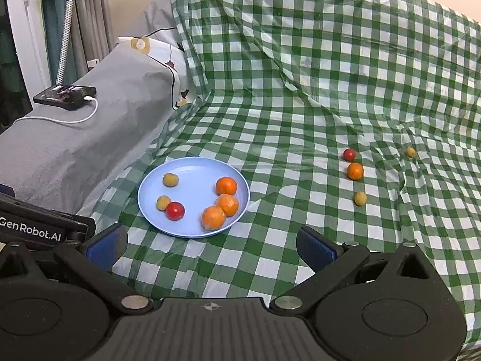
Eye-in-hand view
**Is the plate @ 197,173 too wide to fit in the gripper, which opens to 0.3 m? (Y/N)**
N.

**How should the plate @ 197,173 be displaced, using the camera's left/right, up/down and forward/back directions, so that it sits where the small yellow fruit @ 163,201 is? Report lengths in m.**
Left: 0.056 m, down: 0.047 m, back: 0.078 m.

